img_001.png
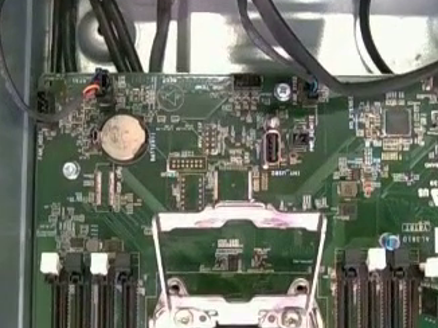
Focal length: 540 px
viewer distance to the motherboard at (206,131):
9in
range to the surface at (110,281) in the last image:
9in
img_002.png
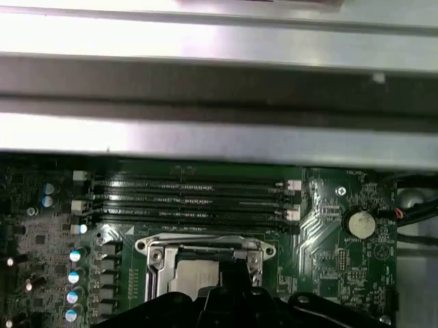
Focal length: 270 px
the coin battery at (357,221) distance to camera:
8in
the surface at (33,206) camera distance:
8in
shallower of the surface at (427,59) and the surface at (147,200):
The surface at (147,200)
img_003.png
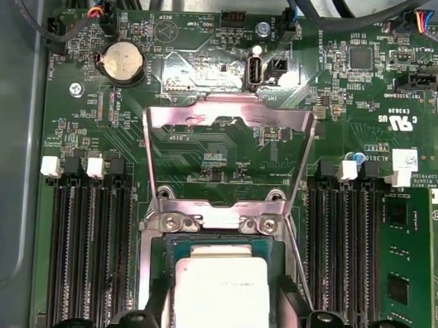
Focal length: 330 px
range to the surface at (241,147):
7in
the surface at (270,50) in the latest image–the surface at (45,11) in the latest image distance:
5in
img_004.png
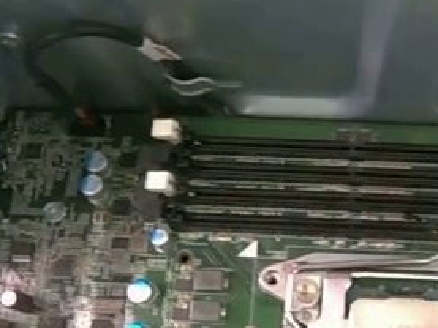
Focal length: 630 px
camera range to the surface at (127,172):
10in
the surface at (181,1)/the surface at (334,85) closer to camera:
The surface at (181,1)
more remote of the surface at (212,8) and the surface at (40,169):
The surface at (40,169)
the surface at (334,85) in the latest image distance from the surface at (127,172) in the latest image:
3in
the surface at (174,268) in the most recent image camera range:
9in
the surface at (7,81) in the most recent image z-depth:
9in
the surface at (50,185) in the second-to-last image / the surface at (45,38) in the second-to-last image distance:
3in
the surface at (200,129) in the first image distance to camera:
9in
